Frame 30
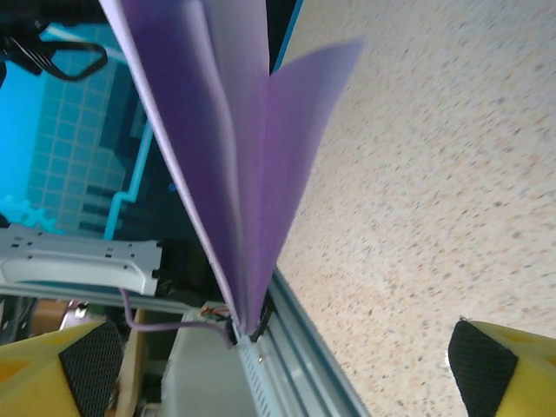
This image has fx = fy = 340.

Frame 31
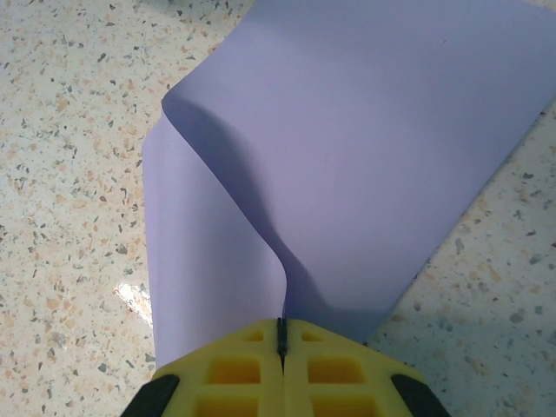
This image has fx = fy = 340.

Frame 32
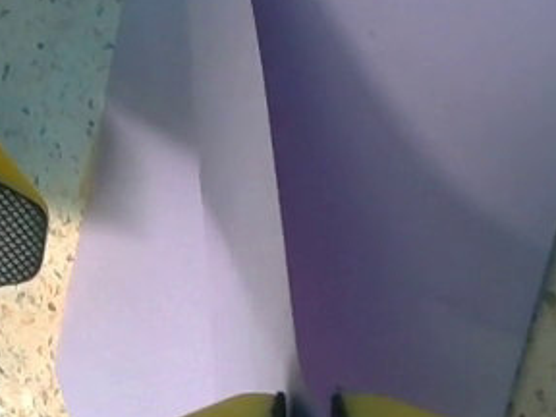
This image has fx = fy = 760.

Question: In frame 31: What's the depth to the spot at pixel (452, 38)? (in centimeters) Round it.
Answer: Approximately 11 centimeters

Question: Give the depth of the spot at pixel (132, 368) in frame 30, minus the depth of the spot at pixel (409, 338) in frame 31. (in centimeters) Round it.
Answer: 144 centimeters

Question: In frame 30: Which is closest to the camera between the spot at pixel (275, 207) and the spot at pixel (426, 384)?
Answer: The spot at pixel (275, 207)

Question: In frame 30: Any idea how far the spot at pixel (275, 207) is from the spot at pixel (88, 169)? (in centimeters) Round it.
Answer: Approximately 73 centimeters

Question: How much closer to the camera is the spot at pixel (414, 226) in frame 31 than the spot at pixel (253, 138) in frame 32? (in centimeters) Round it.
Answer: 2 centimeters

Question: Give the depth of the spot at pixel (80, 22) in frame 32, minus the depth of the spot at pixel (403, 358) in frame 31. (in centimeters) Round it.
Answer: 7 centimeters

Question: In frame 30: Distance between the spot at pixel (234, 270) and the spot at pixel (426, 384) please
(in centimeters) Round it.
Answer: Approximately 20 centimeters

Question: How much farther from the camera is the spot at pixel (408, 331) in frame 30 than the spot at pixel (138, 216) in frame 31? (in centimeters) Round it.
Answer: 14 centimeters

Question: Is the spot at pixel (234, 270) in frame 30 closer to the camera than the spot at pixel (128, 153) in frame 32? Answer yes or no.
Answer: Yes

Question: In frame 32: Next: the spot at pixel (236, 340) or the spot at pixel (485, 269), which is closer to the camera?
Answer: The spot at pixel (485, 269)

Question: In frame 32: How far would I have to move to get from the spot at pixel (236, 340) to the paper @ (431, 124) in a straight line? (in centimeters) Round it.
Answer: Approximately 5 centimeters

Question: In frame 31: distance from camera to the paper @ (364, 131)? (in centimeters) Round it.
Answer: Approximately 11 centimeters

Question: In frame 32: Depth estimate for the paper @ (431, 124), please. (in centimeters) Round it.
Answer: Approximately 11 centimeters

